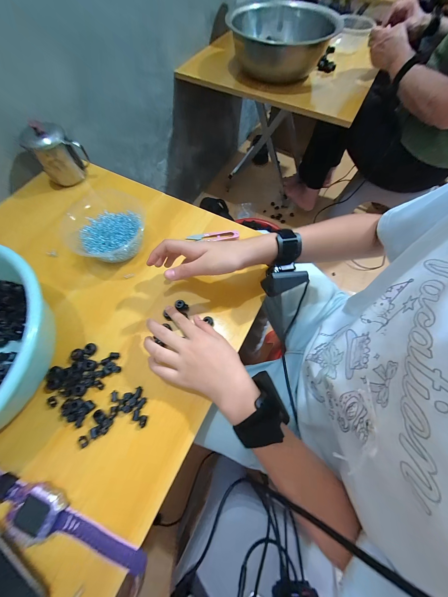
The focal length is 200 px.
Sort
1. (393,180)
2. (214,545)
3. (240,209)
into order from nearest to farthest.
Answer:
1. (214,545)
2. (393,180)
3. (240,209)

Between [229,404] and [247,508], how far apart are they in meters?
0.33

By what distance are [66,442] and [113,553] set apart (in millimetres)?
135

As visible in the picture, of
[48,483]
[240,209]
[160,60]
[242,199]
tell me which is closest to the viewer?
[48,483]

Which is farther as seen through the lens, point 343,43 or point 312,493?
point 343,43

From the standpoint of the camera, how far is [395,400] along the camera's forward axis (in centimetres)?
15.3

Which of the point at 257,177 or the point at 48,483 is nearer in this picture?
the point at 48,483

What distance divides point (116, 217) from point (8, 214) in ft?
0.83

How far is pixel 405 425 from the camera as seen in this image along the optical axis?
0.14 meters

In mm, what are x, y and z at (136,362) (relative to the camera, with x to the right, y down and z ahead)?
(-134, 97, 310)

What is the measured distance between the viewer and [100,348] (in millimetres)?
317

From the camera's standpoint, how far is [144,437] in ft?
0.89

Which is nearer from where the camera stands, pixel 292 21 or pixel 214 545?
pixel 214 545

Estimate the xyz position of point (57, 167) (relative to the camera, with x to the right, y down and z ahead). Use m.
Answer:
(-0.333, -0.263, 0.408)

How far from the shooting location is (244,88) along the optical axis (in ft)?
2.00

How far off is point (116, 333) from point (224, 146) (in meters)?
1.13

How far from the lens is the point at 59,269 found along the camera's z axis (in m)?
0.36

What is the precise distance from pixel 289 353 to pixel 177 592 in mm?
425

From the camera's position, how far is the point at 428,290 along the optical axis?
169 mm

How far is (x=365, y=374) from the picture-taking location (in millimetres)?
198

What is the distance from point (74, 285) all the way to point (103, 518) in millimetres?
330

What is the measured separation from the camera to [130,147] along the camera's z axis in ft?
2.21

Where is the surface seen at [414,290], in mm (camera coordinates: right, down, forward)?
(171, -7, 183)
